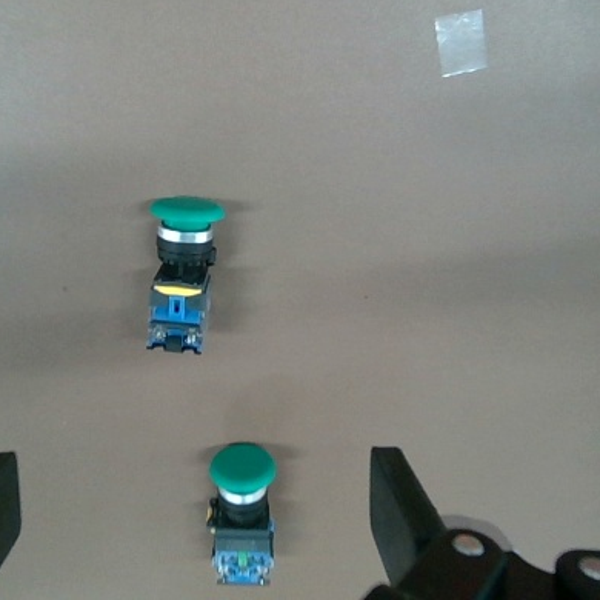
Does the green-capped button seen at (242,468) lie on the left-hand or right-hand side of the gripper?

From what I can see, right.

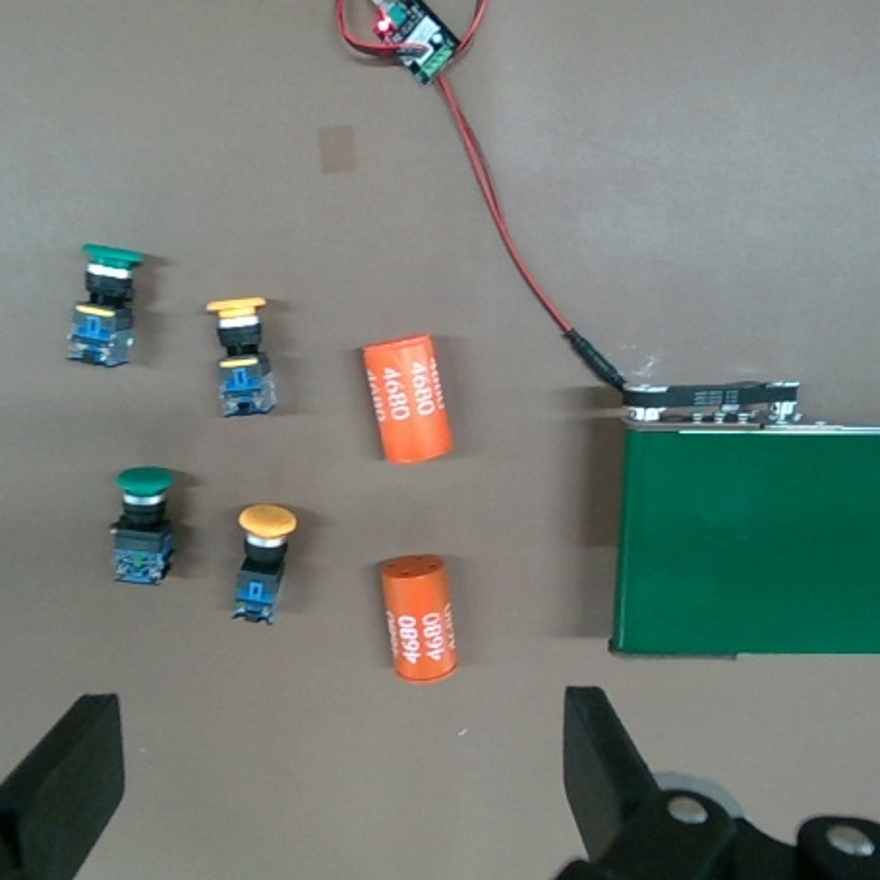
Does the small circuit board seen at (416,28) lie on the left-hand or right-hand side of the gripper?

From what I can see, right.

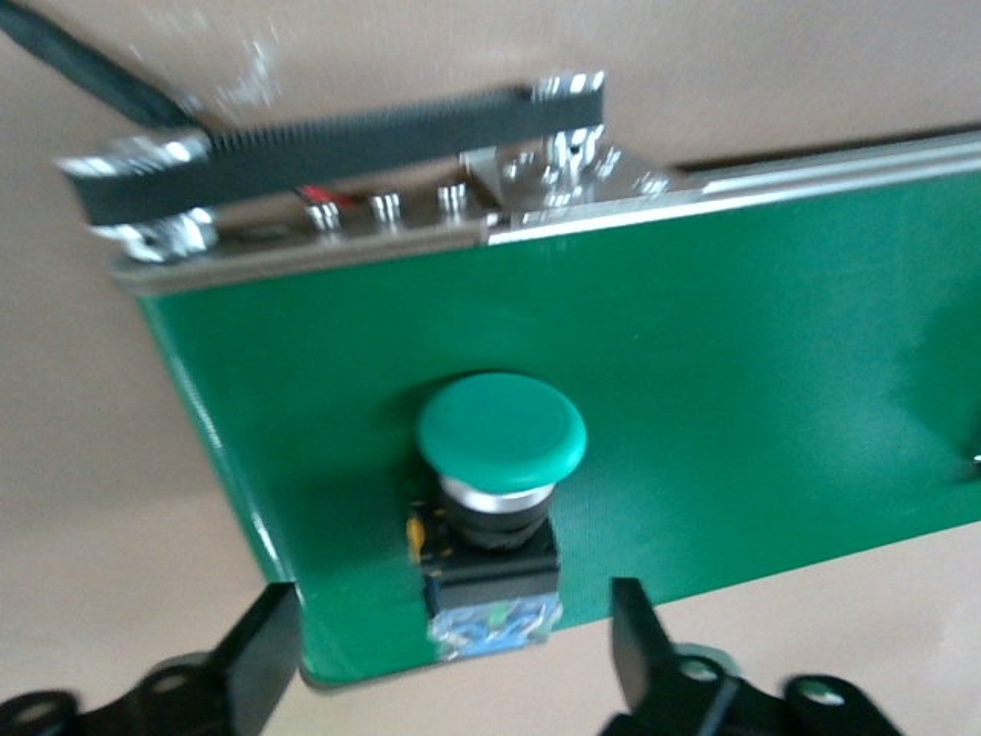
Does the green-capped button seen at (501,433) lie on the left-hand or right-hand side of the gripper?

From what I can see, right.

